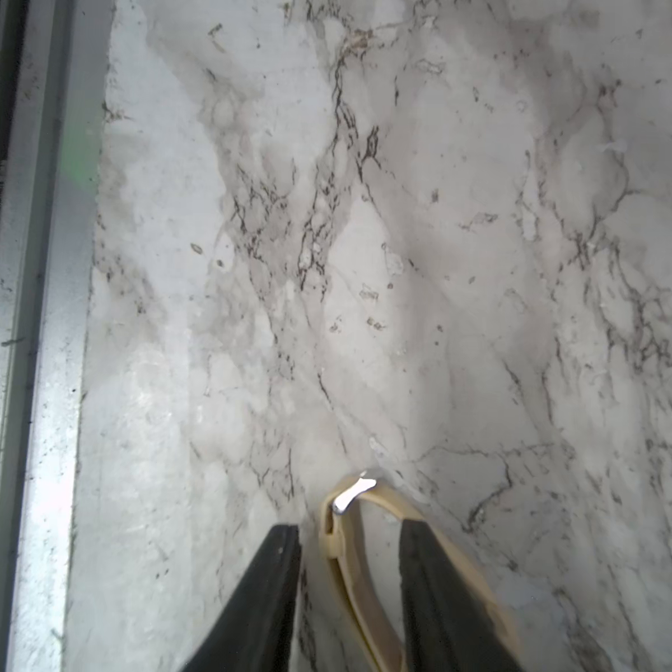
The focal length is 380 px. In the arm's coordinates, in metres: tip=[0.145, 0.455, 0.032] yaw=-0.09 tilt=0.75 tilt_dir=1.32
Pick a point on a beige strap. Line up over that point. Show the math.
Beige strap: pixel (341, 526)
Where the gripper would land: (331, 533)
Error right in the image ≈ 0.004 m
Error up in the image ≈ 0.002 m
Image right, in the arm's axes = (cos(yaw), sin(yaw)) = (cos(-0.09), sin(-0.09)) = (0.996, -0.090)
Image up, in the arm's axes = (-sin(yaw), cos(yaw)) = (0.090, 0.996)
Move = error right · image right + error up · image up = 0.004 · (0.996, -0.090) + 0.002 · (0.090, 0.996) = (0.004, 0.002) m
New position = tip + move = (0.145, 0.455) + (0.004, 0.002) = (0.149, 0.457) m
Distance to move = √(0.004² + 0.002²) = 0.004 m
Lined up before moving (within 0.02 m)? 0.004 < 0.02, so yes
